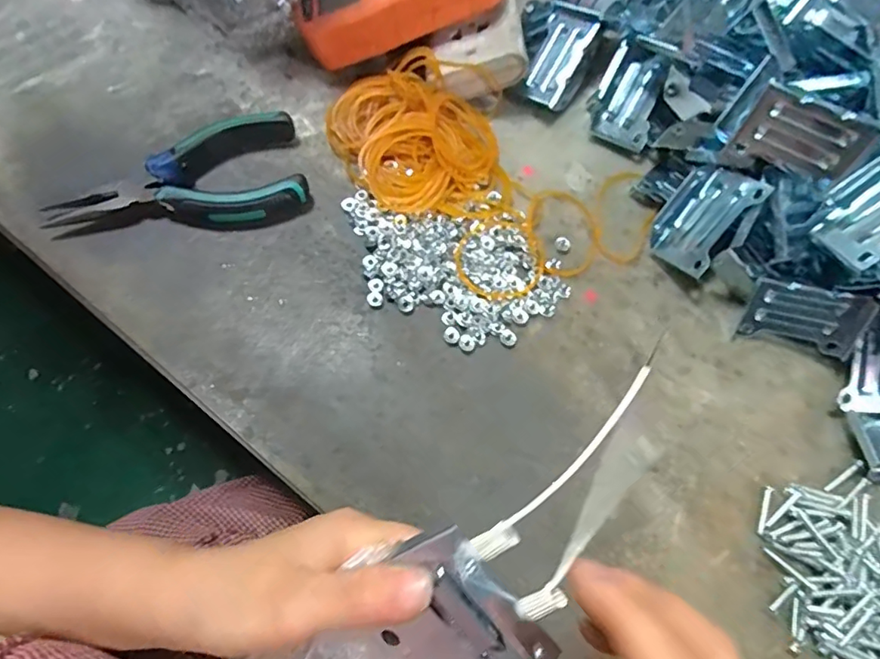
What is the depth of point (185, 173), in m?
0.322
